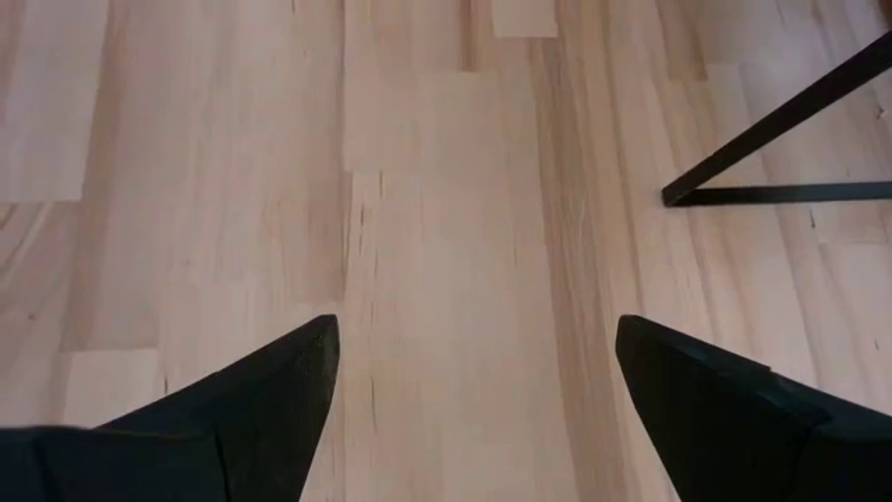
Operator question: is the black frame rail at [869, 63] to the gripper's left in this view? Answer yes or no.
no

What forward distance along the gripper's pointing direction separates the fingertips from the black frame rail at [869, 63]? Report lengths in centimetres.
6.2 centimetres along the approach axis.

